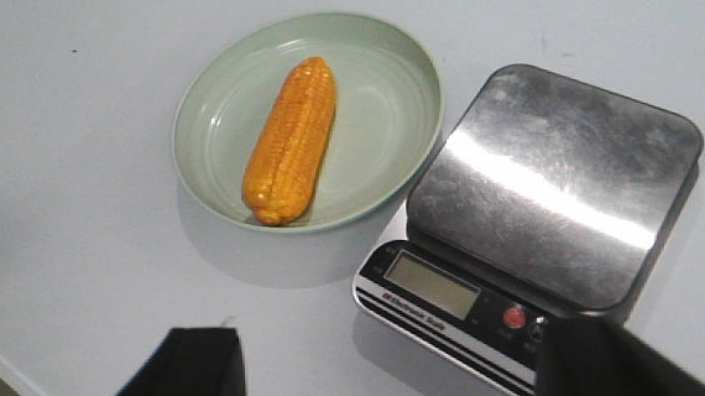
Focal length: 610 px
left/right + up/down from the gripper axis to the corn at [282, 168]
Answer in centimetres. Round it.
6 centimetres to the left, 5 centimetres down
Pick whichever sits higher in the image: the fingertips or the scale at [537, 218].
the scale at [537, 218]
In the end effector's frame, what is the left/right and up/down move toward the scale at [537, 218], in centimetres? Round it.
9 centimetres to the right, 6 centimetres down
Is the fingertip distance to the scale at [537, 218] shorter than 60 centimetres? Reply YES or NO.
YES
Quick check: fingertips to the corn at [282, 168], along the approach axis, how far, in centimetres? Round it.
27 centimetres
